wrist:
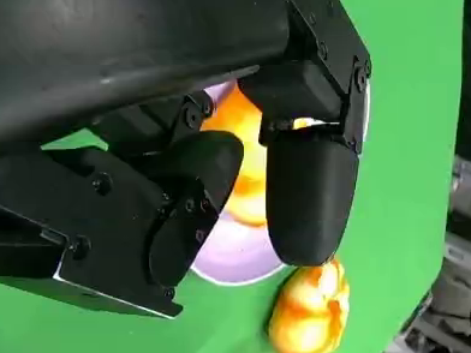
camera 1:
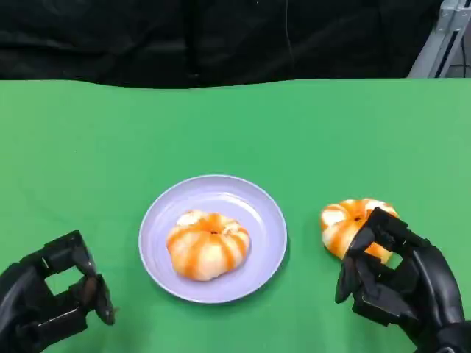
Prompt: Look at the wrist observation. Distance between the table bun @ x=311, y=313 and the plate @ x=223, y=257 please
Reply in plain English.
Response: The table bun @ x=311, y=313 and the plate @ x=223, y=257 are 12.4 cm apart.

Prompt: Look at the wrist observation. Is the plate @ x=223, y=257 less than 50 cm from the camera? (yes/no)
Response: yes

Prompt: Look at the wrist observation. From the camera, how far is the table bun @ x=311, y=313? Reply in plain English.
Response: The table bun @ x=311, y=313 appears at a camera distance of 41.9 cm.

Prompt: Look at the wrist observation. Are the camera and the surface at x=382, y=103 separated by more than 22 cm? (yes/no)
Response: yes

